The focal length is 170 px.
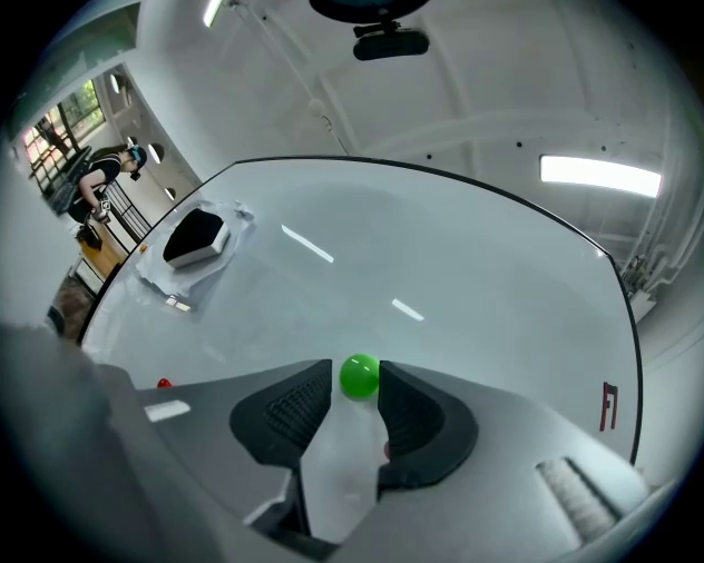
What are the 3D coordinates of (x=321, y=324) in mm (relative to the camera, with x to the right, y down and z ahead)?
(-26, 36, 137)

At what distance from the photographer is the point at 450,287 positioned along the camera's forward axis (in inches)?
5.65

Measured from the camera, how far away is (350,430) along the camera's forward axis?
0.09 meters

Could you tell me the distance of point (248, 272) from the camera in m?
0.18

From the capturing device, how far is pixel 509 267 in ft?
0.48

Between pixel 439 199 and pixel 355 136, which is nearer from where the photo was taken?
pixel 439 199

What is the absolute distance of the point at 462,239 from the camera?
0.572 feet

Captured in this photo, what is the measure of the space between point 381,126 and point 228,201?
236.6 cm

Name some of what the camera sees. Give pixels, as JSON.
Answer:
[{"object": "green magnet", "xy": [360, 374]}]

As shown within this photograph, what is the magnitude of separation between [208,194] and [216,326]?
45.4 cm

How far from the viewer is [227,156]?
192.1 cm

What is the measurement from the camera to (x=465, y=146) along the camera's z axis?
1.38 meters

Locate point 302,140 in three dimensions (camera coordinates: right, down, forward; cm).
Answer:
(-80.1, -223.7, 215.1)

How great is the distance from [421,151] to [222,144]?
113.26 inches

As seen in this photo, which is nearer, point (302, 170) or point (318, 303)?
point (318, 303)

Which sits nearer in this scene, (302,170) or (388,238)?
(388,238)

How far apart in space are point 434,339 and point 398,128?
8.182ft

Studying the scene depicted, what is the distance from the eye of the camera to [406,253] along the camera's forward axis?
170 mm
